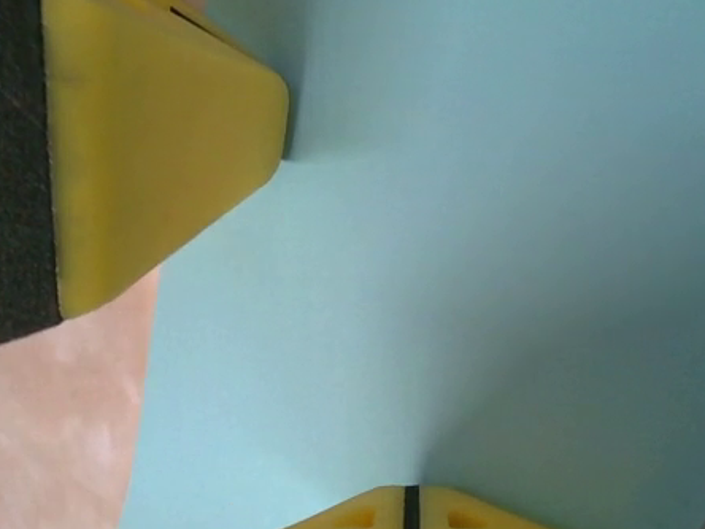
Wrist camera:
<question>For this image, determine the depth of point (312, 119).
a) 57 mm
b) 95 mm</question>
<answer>b</answer>
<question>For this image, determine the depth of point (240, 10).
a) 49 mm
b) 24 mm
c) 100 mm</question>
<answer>c</answer>
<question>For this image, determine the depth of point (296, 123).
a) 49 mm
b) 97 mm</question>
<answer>b</answer>
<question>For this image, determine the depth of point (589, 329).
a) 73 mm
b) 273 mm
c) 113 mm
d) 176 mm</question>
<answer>a</answer>
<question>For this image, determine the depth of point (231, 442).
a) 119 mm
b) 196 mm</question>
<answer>a</answer>
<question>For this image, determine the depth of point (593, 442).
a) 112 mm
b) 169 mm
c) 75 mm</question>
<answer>c</answer>
